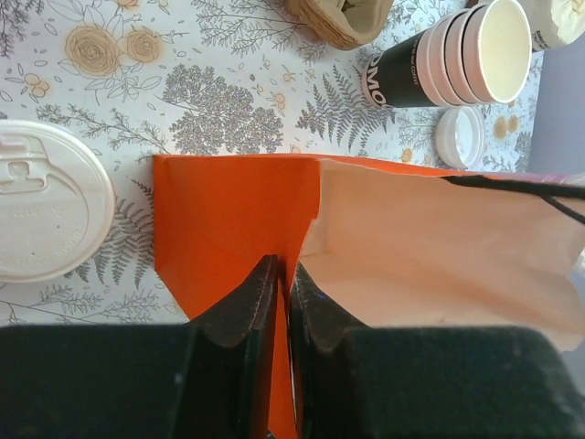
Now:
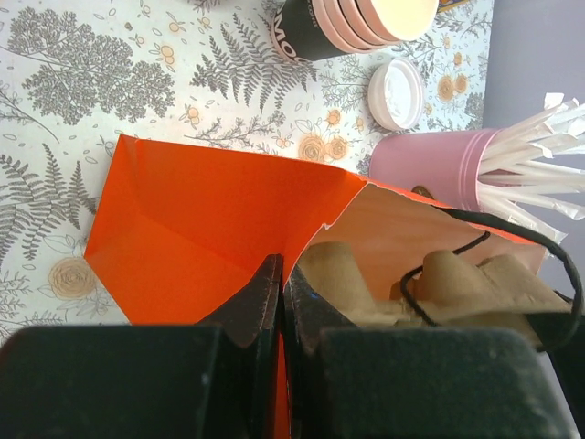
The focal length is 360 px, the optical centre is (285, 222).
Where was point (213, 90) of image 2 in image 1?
[313, 131]
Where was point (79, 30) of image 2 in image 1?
[216, 82]
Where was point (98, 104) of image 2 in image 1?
[224, 144]
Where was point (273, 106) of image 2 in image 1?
[359, 146]
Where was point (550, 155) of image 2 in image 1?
out of view
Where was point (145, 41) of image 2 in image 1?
[264, 90]
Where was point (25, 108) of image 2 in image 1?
[169, 148]
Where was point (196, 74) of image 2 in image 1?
[300, 118]
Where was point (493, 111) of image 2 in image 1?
[538, 148]
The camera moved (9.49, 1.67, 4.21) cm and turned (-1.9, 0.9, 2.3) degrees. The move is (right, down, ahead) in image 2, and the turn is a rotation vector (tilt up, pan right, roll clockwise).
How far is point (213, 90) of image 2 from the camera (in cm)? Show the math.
Match in image 1: (313, 131)
Lens distortion: small
With the camera's turn undone = (313, 131) rotated by (1.9, -0.9, -2.3) degrees = (304, 117)
Shift in x = 304 − 213 = 91 px
Pixels from centre = 304 − 285 = 19 px
Depth = (focal length × move right − pixels from centre × move ahead) ÷ shift = (360 × 9.49 − 19 × 4.21) ÷ 91 = (3416.4 − 79.99) ÷ 91 = 3336.41 ÷ 91 = 36.7 cm
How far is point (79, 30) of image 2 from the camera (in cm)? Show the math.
Match in image 1: (216, 82)
Lens distortion: small
With the camera's turn undone = (216, 82) rotated by (1.9, -0.9, -2.3) degrees = (203, 71)
Shift in x = 203 − 79 = 124 px
Pixels from centre = 203 − 285 = -82 px
Depth = (focal length × move right − pixels from centre × move ahead) ÷ shift = (360 × 9.49 − (-82) × 4.21) ÷ 124 = (3416.4 − (-345.22)) ÷ 124 = 3761.62 ÷ 124 = 30.3 cm
